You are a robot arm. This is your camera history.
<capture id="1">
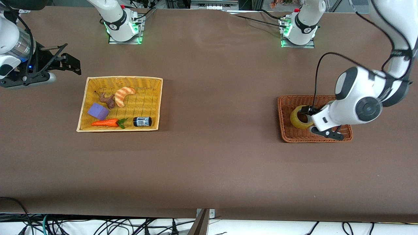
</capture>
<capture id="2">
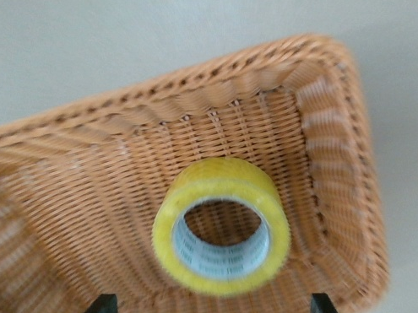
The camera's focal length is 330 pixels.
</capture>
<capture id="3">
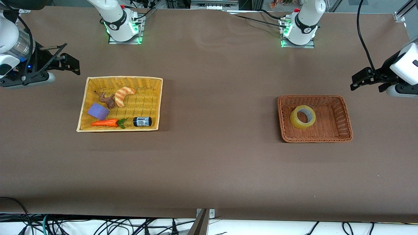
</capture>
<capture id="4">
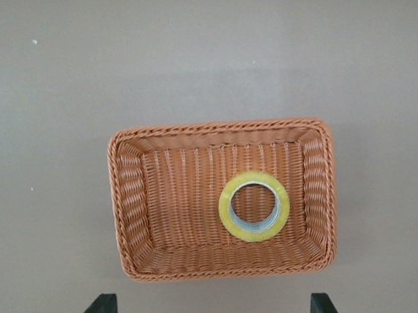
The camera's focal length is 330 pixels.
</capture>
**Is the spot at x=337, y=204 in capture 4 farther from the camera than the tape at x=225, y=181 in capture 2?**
Yep

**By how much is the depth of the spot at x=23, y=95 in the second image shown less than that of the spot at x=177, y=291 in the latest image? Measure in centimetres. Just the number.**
28.7

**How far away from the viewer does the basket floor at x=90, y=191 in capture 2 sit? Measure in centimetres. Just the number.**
30.7

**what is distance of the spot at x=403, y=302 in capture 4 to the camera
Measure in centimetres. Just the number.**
55.2

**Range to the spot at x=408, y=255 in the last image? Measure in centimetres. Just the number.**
54.6

